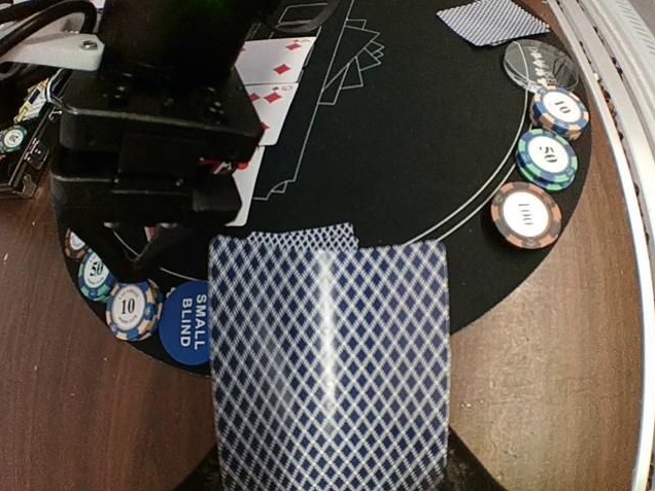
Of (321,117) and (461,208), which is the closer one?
(461,208)

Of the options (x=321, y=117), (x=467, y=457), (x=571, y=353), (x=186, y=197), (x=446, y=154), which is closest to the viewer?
(x=467, y=457)

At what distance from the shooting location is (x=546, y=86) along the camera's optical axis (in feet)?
0.608

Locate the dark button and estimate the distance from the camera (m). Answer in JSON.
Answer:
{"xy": [539, 65], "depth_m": 0.204}

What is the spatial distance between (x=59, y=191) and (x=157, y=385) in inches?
5.43

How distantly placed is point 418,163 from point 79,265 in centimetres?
25.0

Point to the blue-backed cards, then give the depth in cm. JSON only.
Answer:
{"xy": [328, 358], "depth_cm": 6.9}

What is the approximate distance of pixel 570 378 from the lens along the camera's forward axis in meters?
0.137

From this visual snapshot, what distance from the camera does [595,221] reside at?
16.3cm

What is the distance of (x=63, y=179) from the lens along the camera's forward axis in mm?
79

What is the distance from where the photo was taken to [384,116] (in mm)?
212

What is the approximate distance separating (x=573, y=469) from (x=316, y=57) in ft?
1.055

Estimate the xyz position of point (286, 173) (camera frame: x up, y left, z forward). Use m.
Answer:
(0.044, 0.025, 0.208)

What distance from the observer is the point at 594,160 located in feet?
0.580

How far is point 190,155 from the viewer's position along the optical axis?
3.85 inches

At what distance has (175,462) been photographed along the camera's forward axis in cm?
15.6

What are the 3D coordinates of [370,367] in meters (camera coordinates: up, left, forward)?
(-0.026, -0.009, 0.069)

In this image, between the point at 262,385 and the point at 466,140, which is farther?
the point at 466,140

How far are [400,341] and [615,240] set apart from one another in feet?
0.584
